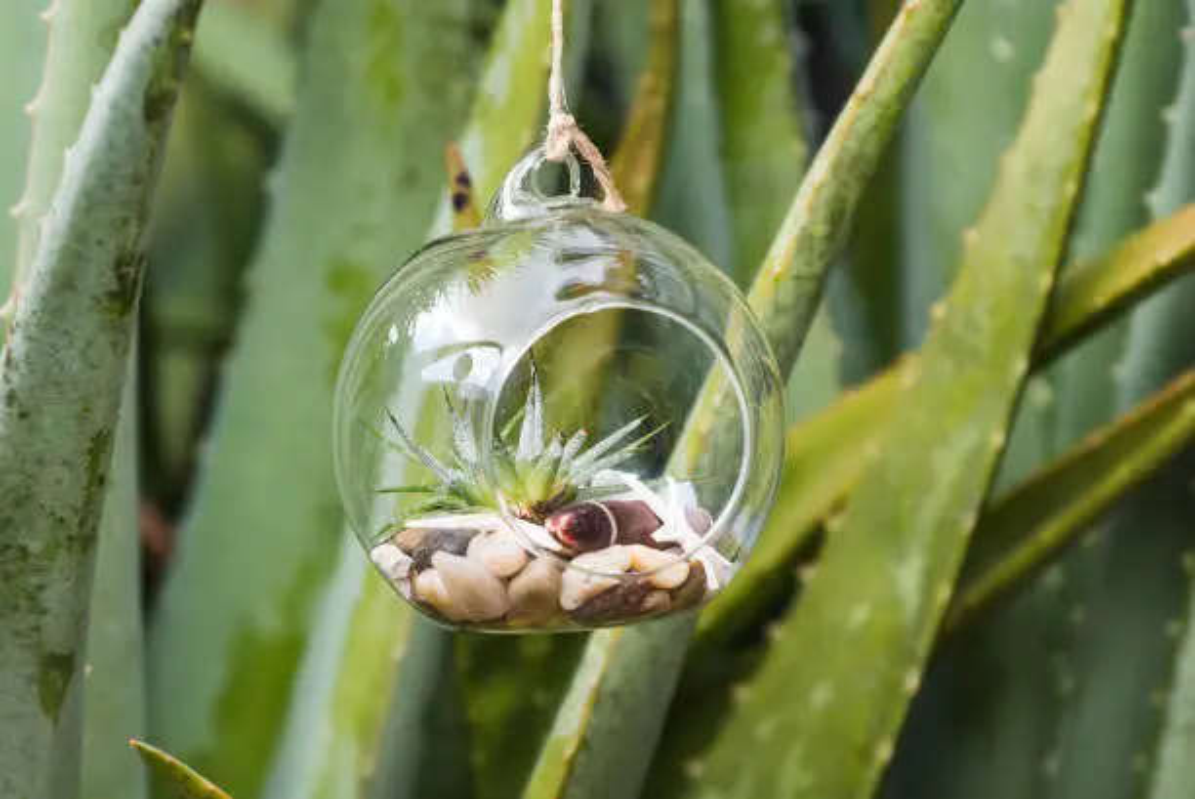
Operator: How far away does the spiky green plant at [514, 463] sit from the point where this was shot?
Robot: 0.521m
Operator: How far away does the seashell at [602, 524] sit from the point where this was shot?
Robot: 0.520m
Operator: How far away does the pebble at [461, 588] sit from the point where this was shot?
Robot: 0.522m
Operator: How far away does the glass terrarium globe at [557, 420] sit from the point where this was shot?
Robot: 0.526m
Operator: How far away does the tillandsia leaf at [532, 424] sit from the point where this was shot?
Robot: 0.523m
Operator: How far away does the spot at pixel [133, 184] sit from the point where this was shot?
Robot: 0.545m
